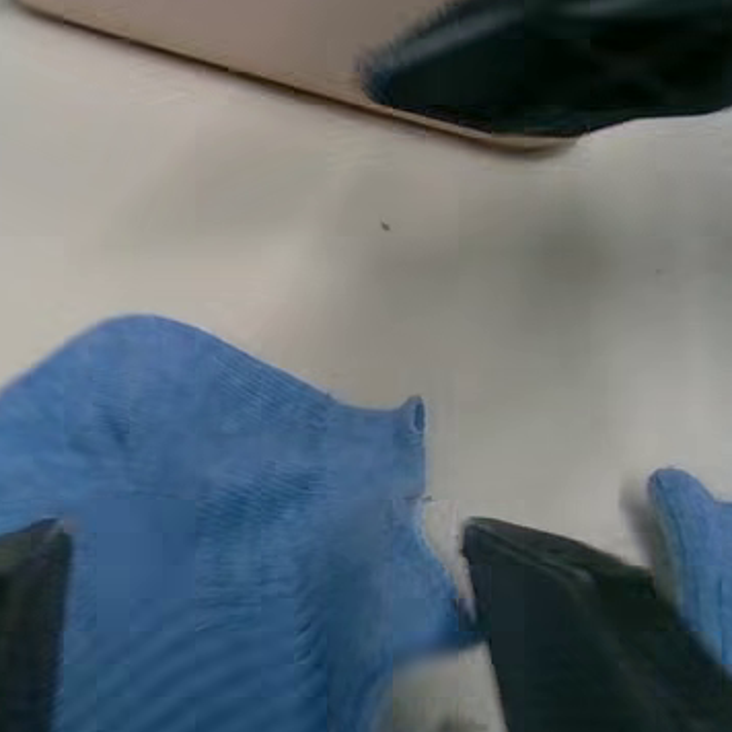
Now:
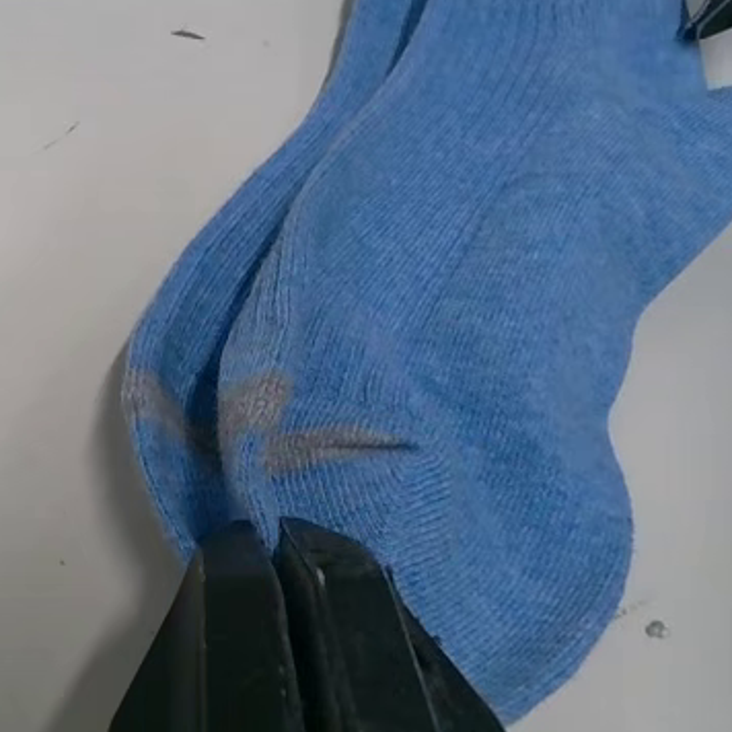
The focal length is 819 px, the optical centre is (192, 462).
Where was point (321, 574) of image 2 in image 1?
on the gripper
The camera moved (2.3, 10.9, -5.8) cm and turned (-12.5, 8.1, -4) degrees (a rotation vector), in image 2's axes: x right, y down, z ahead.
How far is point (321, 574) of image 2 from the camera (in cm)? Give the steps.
Match in image 1: it moves with the camera, so can't triangulate
Estimated depth: about 7.6 cm
